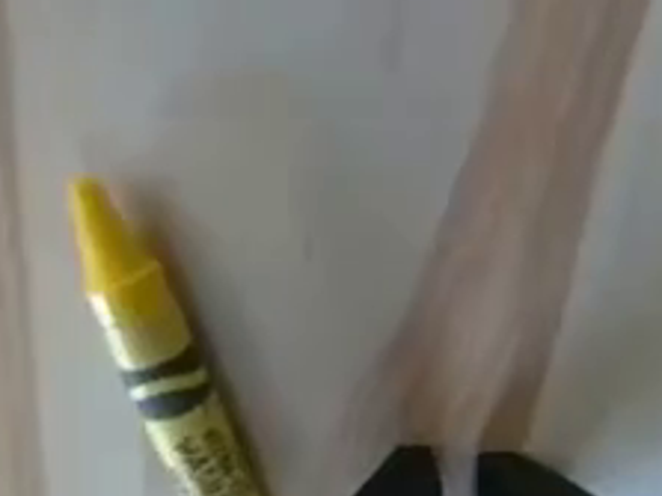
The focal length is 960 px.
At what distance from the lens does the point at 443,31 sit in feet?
0.271

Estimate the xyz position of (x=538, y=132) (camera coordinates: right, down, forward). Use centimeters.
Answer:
(1.8, -1.0, 8.4)

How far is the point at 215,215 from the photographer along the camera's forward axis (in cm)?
9.6

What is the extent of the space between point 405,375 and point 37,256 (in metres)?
0.041

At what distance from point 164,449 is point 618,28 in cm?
6.4

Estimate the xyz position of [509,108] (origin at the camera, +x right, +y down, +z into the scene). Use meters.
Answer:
(0.016, -0.012, 0.084)

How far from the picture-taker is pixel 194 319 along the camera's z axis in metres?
0.103

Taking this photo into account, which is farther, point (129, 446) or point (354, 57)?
point (129, 446)

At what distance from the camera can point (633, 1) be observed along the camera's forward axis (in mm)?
77

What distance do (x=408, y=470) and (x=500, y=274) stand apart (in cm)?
2.1

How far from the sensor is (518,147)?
8.5 centimetres

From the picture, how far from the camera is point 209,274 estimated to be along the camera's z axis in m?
0.100

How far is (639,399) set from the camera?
9.3cm

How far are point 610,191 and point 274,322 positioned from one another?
0.037m

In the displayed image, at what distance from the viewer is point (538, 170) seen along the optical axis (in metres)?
0.086

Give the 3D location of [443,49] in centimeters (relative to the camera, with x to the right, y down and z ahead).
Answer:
(1.0, -1.7, 8.3)

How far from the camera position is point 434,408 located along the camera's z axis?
0.100 metres

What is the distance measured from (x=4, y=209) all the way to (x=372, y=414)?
0.044 m

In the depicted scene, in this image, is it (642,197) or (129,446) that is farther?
(129,446)
